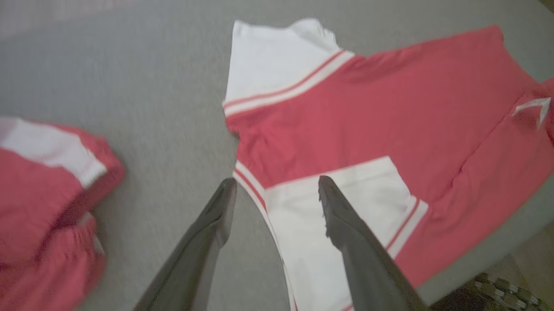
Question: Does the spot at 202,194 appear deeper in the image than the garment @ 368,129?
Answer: No.

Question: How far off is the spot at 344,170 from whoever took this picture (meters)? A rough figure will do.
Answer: Around 0.21 m.

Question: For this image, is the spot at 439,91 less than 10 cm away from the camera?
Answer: No.

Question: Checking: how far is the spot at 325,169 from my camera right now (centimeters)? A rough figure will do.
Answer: Around 20 cm.

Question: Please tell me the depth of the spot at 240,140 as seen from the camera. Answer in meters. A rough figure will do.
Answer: Around 0.20 m.

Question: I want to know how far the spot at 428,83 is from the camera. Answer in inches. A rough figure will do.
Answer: Around 10 in.

